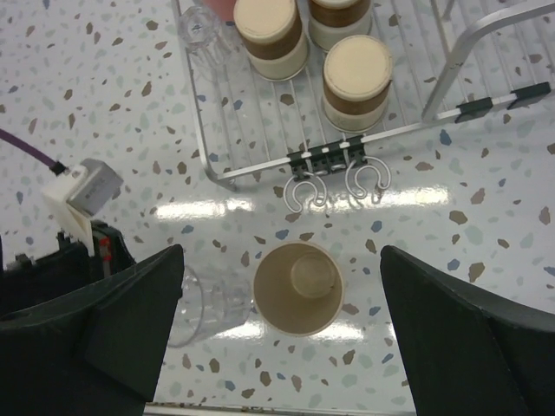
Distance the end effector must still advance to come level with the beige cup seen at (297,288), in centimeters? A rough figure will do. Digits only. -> 13
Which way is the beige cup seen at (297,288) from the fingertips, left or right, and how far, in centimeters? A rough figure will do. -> right 2
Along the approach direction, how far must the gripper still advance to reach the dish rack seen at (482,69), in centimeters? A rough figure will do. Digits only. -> 32
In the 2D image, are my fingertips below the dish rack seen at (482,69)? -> yes
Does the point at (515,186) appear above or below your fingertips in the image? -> above
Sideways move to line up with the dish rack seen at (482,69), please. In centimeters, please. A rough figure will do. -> right 25
